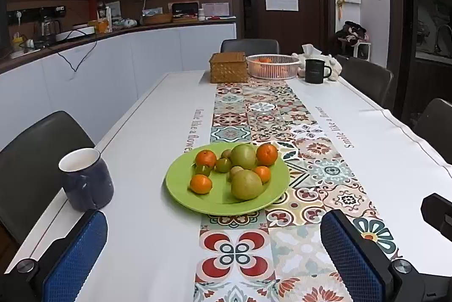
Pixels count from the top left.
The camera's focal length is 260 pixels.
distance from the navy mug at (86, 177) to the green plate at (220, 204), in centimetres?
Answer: ~22.0 cm
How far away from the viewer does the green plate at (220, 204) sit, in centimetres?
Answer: ~40.5 cm
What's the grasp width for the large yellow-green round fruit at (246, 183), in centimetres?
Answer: ~5.0 cm
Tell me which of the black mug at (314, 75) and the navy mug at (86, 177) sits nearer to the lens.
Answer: the navy mug
